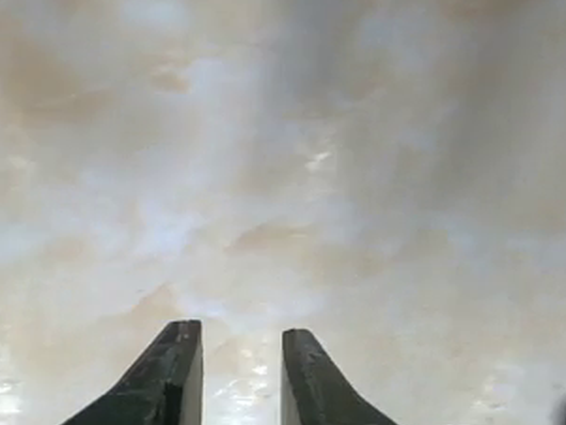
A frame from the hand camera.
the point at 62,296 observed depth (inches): 7.6
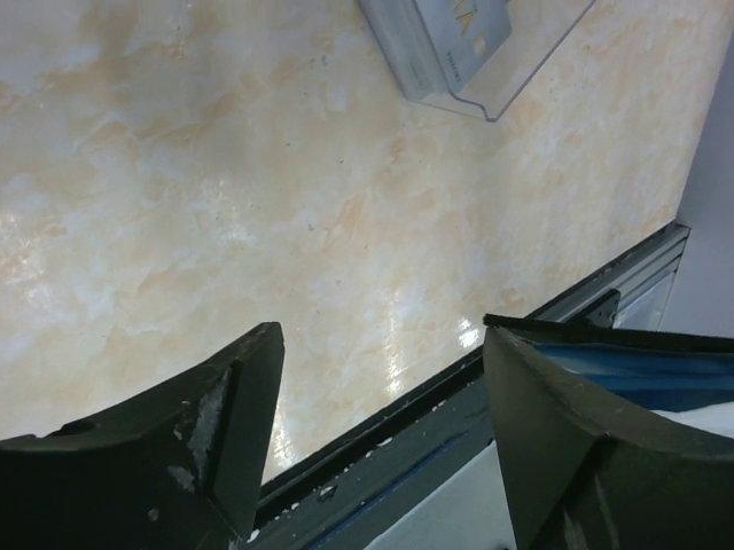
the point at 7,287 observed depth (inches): 7.8
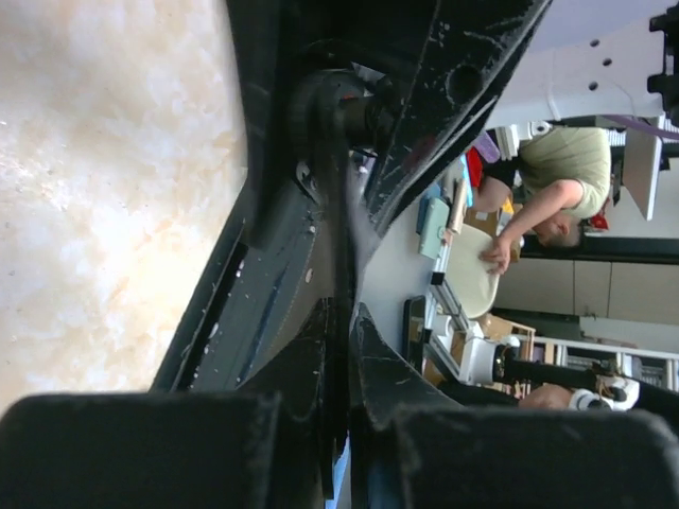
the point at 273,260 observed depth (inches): 19.1
